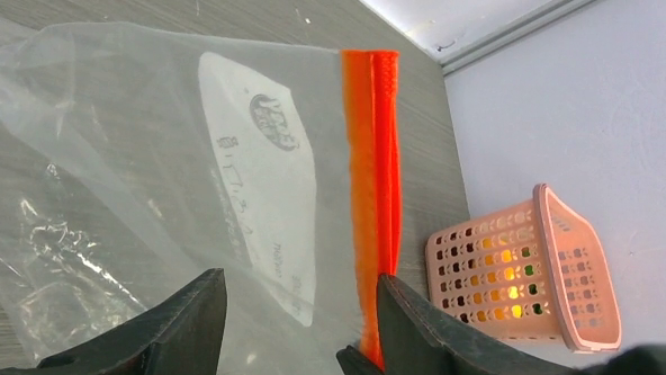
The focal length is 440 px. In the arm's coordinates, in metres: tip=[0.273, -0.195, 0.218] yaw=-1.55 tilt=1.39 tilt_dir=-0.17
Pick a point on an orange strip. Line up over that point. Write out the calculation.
Orange strip: pixel (371, 210)
Where the gripper would land: (72, 346)
Gap right in the picture ≈ 0.004 m
Gap up in the picture ≈ 0.019 m
Picture right, in the arm's axes = (cos(yaw), sin(yaw)) = (cos(-1.55), sin(-1.55)) = (0.021, -1.000)
Picture up, in the arm's axes = (-sin(yaw), cos(yaw)) = (1.000, 0.021)
Move = gap right × picture right + gap up × picture up = 0.004 × (0.021, -1.000) + 0.019 × (1.000, 0.021) = (0.019, -0.004) m
New position = tip + move = (0.273, -0.195) + (0.019, -0.004) = (0.292, -0.199) m
Length of the move = √(0.019² + (-0.004)²) = 0.019 m
Lined up to begin with (within 0.02 m)? 0.019 < 0.02, so yes
